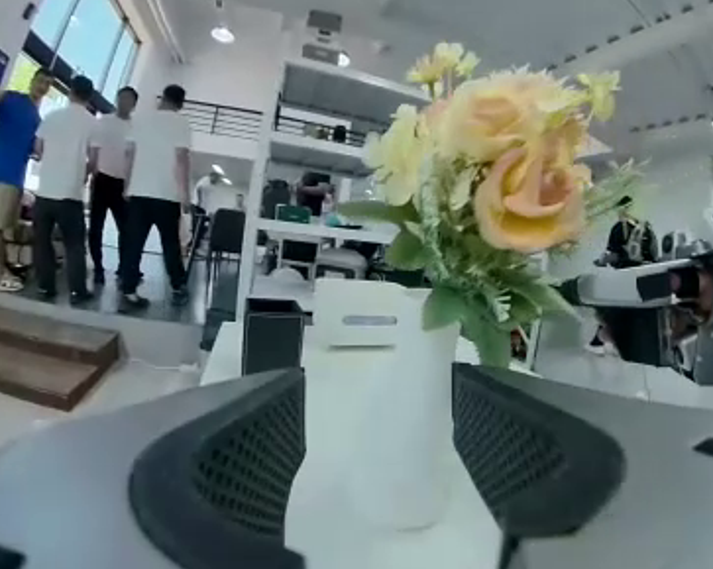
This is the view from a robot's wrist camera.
Find the real distance, not the image one, between the spot at (348,236) and the white vase @ (378,416). I need it in m.
About 1.11 m.
Find the real distance, not the image one, between the spot at (523,2) and the spot at (246,71). I need it in m.
About 6.12 m.
Find the real distance, not the image one, between the spot at (254,75) and the spot at (230,360). I need it in m.
About 7.16 m.
Find the real distance, not the image one, between the spot at (382,83) and the spot at (315,42). I need it in m.
About 0.51 m.
Which is the far one, the white vase @ (378,416) or the spot at (382,83)?
The spot at (382,83).
Ranking the spot at (523,2) and the spot at (254,75) by distance from the camera, which comes out farther?
The spot at (254,75).
How far away from the viewer does the spot at (348,236) sit in m?
About 1.43 m.
